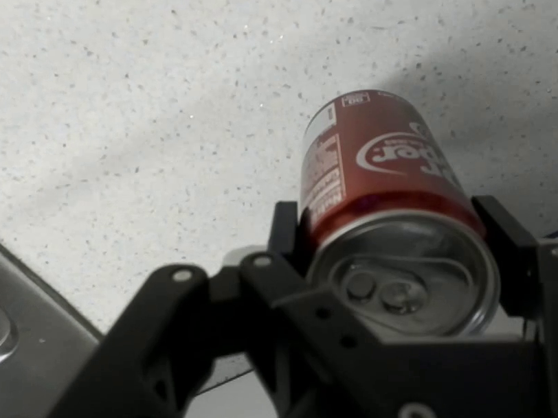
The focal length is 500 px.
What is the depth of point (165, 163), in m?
0.287
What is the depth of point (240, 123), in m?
0.275
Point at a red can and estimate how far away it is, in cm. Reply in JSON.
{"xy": [405, 265], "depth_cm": 14.2}
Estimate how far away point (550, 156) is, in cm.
28.9
